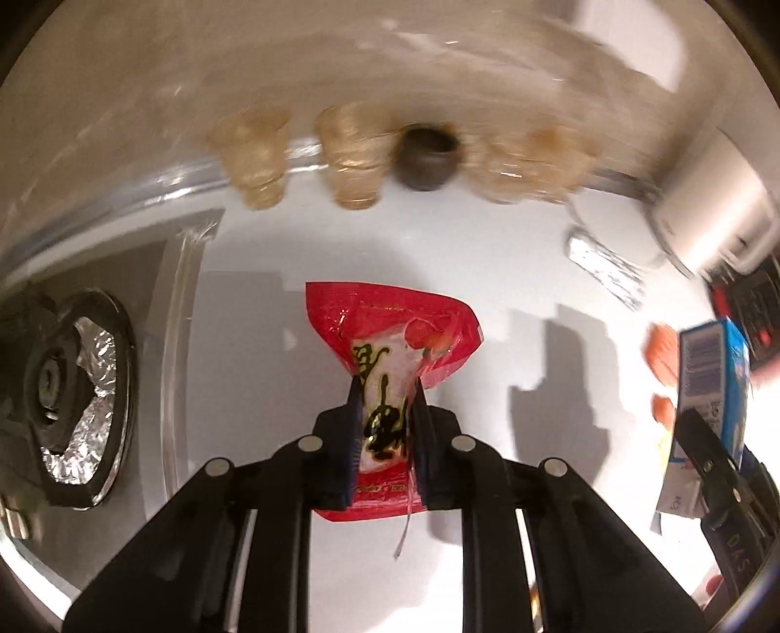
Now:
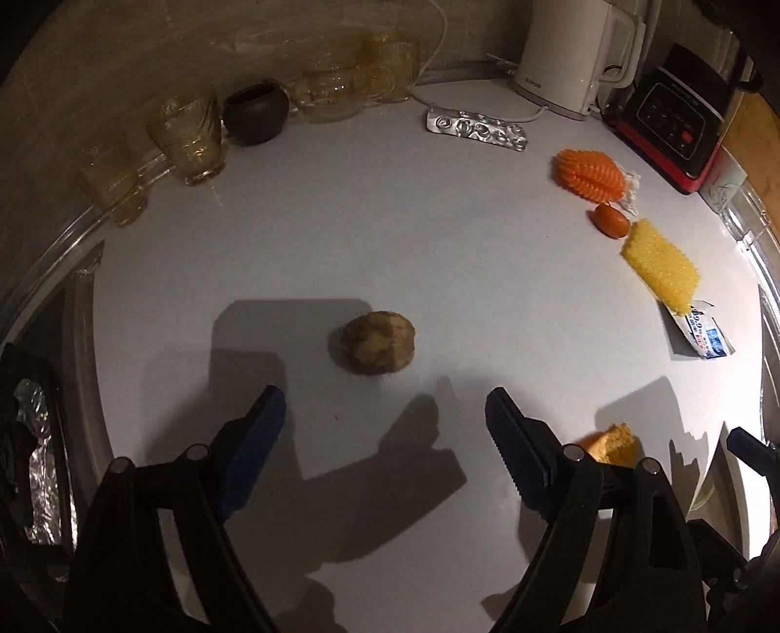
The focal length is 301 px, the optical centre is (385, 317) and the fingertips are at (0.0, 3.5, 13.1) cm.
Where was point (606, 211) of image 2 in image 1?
[665, 403]
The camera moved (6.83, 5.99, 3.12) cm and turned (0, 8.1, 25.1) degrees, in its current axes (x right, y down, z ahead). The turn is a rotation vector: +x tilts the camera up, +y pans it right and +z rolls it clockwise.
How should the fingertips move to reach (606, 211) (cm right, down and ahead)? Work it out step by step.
Same point in image 1: (665, 403)
Lens distortion: too large to triangulate
Estimated depth ~ 20.1 cm
Right of the camera ~ 19.7 cm
Down from the camera ~ -9.5 cm
Offset = (right, down, depth) - fingertips = (19.7, -9.5, 20.1) - (0.0, 3.5, 13.1) = (19.7, -13.0, 7.0) cm
Between the fingers? no
